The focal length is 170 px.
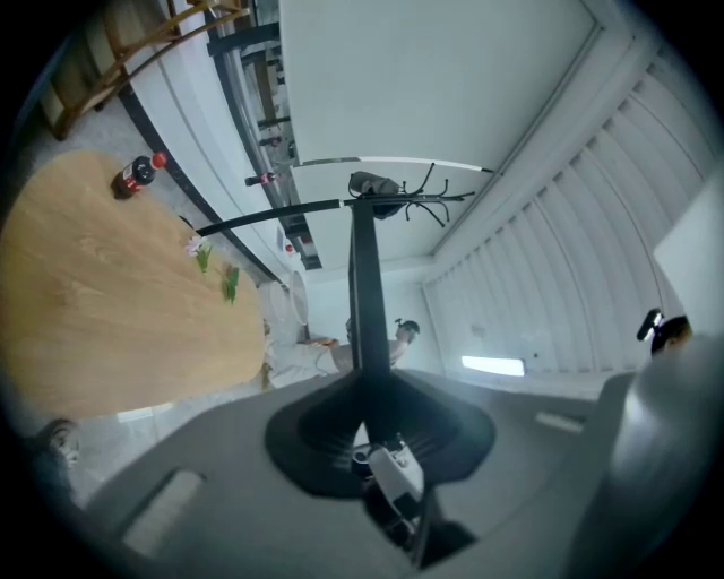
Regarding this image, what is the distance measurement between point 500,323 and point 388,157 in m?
2.437

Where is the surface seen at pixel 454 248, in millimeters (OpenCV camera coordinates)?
(1303, -591, 2381)

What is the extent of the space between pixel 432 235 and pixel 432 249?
0.496 m

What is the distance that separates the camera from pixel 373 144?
0.974 metres

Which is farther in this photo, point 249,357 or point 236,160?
point 236,160

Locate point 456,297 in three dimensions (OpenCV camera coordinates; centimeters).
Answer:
(165.4, 20.5, 297.2)

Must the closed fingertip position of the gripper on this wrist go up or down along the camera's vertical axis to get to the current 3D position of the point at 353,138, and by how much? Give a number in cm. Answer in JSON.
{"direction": "up", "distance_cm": 104.1}

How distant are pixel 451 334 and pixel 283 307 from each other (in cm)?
312.1

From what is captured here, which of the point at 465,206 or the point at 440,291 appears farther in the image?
the point at 440,291

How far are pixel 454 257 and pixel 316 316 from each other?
8.860ft

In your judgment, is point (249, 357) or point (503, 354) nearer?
point (249, 357)

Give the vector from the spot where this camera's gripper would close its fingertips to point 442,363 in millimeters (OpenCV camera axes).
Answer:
(1628, 1630, 3256)

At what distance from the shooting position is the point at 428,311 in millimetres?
3692

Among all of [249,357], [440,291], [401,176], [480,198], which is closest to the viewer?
[249,357]

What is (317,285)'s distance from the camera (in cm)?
260.1

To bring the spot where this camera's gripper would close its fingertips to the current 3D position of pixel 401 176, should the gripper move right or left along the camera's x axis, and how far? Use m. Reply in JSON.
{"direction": "right", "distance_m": 0.273}

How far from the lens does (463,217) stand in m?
1.984

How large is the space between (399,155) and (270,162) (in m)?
1.034

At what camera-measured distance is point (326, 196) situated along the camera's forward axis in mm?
1335

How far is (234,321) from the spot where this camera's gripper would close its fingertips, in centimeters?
74.1

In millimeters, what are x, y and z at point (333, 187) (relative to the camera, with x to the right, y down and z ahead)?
(-288, -823, 1261)

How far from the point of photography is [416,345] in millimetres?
3371

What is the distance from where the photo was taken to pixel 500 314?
1989 millimetres

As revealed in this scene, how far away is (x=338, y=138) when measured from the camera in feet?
2.922

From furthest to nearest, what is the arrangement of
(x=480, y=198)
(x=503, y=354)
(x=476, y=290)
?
(x=476, y=290) → (x=503, y=354) → (x=480, y=198)

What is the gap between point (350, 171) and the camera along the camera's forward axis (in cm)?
115.7

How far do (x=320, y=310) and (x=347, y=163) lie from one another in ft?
8.743
